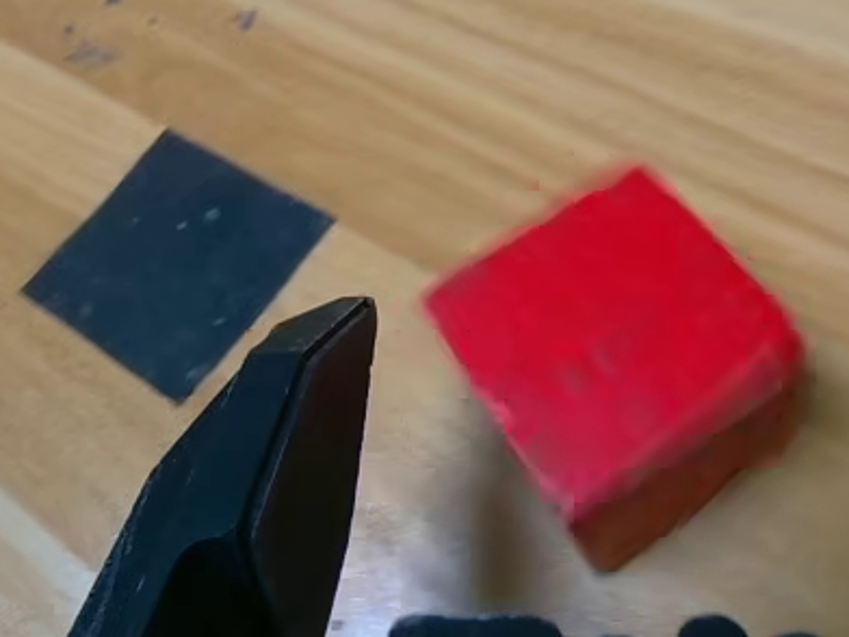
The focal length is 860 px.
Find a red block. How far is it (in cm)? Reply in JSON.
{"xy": [633, 360], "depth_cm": 11.3}
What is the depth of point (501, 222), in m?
0.172
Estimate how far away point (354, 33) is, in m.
0.204
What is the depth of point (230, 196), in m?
0.187
